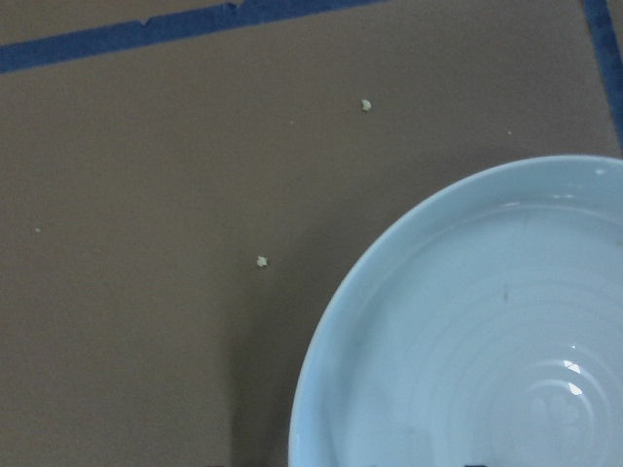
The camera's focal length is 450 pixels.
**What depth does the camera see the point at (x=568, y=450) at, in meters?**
Around 0.160 meters.

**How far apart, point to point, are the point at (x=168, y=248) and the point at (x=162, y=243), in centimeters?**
Around 0.3 centimeters.

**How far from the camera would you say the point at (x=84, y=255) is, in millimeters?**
Around 156 millimeters.

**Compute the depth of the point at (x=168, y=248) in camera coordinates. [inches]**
Around 6.2 inches.

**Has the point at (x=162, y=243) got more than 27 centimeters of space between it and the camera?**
No.

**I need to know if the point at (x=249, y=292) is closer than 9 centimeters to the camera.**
No.

